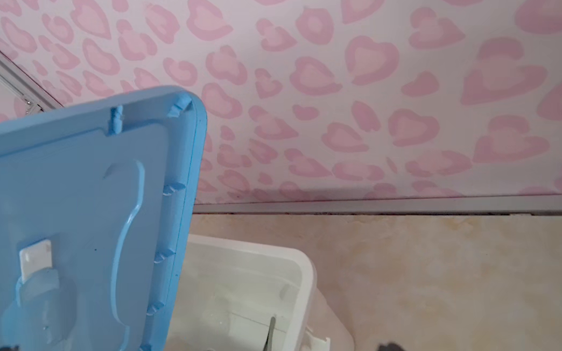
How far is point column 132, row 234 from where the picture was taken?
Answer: Roughly 23.5 centimeters
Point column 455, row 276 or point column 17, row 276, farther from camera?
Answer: Point column 455, row 276
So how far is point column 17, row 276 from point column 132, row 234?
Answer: Roughly 7.4 centimeters
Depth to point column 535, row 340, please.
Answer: Roughly 43.2 centimeters
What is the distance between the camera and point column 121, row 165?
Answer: Roughly 20.1 centimeters
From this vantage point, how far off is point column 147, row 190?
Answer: Roughly 22.4 centimeters
